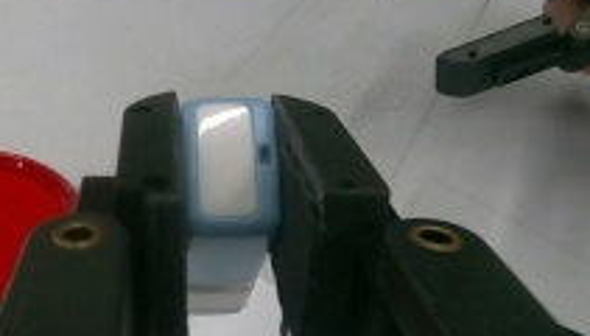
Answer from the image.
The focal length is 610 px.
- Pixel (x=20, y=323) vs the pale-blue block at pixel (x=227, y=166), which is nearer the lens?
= pixel (x=20, y=323)
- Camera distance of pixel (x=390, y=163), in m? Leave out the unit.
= 0.296
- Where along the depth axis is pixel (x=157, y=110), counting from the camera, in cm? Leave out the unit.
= 10.8
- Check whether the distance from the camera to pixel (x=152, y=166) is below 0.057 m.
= no
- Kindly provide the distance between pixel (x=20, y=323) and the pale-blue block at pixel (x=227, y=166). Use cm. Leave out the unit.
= 5.1
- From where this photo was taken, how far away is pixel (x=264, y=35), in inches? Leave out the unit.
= 13.2
